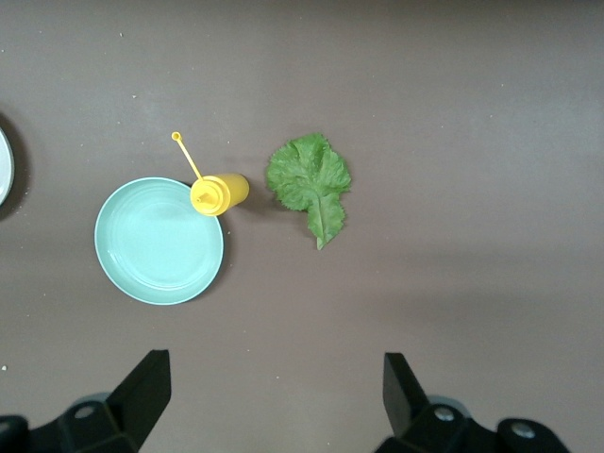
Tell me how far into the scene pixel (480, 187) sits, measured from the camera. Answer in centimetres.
55.1

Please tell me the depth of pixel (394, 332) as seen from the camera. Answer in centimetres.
59.1

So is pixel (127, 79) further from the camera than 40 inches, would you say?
Nope

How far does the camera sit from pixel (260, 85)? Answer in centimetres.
53.6

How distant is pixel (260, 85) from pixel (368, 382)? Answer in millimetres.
504

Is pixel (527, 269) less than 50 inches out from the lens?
Yep

